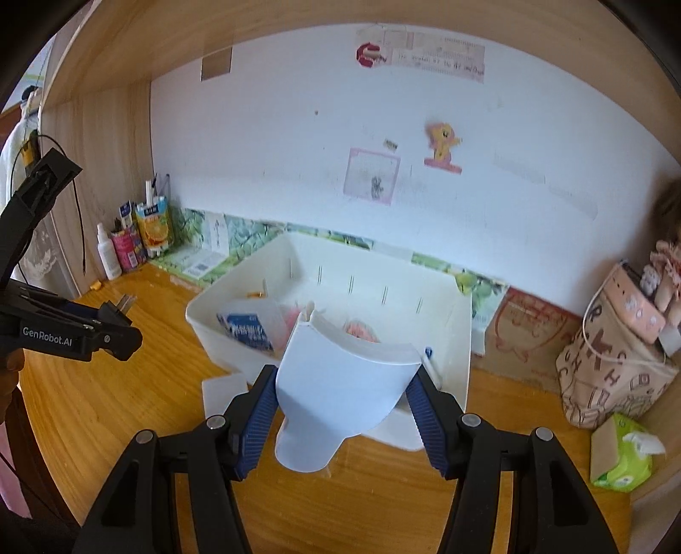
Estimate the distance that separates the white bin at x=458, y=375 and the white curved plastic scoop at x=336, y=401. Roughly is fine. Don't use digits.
Twenty centimetres
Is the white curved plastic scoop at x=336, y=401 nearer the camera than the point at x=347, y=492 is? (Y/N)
Y
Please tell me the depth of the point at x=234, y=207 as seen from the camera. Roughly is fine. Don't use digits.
Forty-five centimetres
